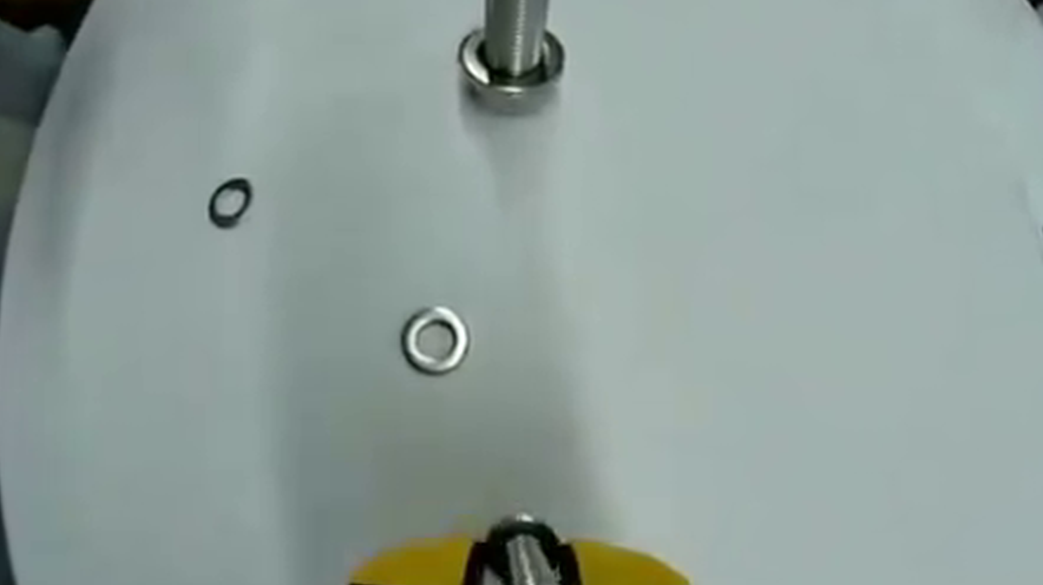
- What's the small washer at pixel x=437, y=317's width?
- Something like 0.8 inches.
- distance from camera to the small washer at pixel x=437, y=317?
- Somewhere near 5.7 inches.
